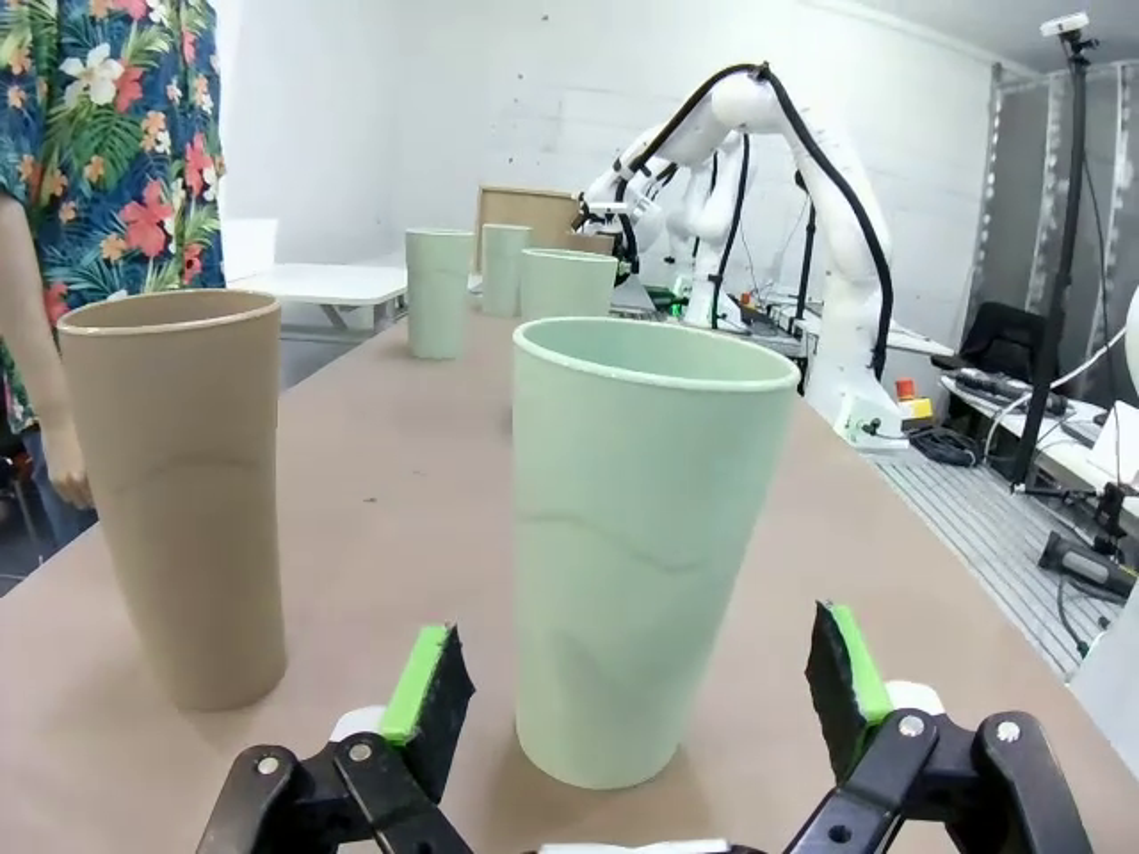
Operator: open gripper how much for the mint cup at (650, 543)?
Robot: 0.073 m
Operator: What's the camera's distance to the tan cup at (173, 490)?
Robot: 0.186 m
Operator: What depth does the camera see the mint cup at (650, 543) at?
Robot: 0.177 m
